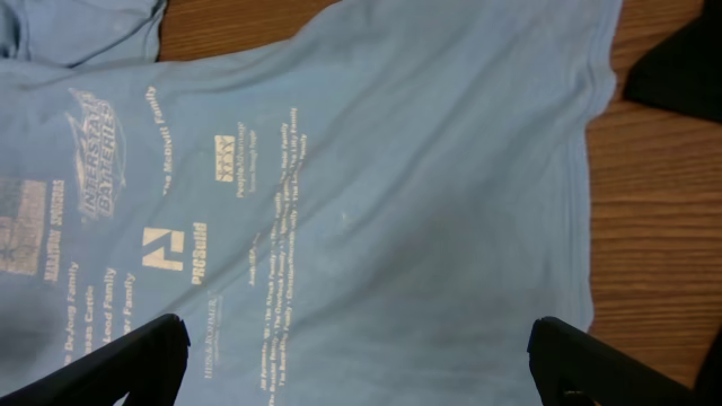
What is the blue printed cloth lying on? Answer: The blue printed cloth is lying on a brown wooden surface.
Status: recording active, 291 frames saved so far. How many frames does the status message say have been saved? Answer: 291 frames
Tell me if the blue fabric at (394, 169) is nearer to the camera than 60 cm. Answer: Yes
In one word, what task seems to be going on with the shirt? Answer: Folding
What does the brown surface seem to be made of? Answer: Wood, or a wood-look finish
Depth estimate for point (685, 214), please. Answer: Approximately 26.5 cm
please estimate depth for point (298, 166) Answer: Approximately 31.1 cm
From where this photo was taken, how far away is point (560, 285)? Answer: Approximately 27.9 cm
